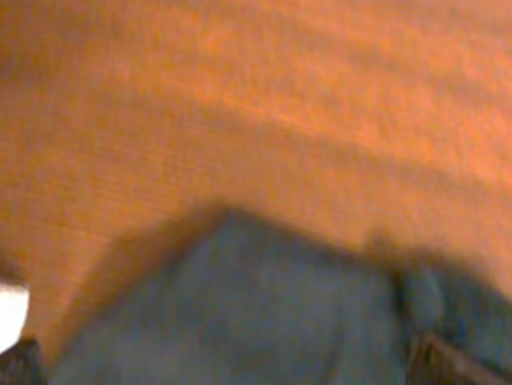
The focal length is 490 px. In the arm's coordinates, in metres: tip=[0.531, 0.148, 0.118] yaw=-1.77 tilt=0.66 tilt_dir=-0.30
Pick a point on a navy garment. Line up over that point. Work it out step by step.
Navy garment: pixel (240, 363)
Spot straight below the gripper: (205, 319)
Error right in the image ~ 0.016 m
Error up in the image ~ -0.019 m
Image right, in the arm's axes = (cos(yaw), sin(yaw)) = (cos(-1.77), sin(-1.77)) = (-0.198, -0.980)
Image up, in the arm's axes = (-sin(yaw), cos(yaw)) = (0.980, -0.198)
Move = error right * image right + error up * image up = 0.016 * (-0.198, -0.980) + (-0.019) * (0.980, -0.198) = (-0.022, -0.012) m
New position = tip + move = (0.531, 0.148) + (-0.022, -0.012) = (0.509, 0.136) m
Distance to move = sqrt((-0.022)**2 + (-0.012)**2) = 0.025 m
Lined up before the move (within 0.02 m)? 0.025 >= 0.02, so no
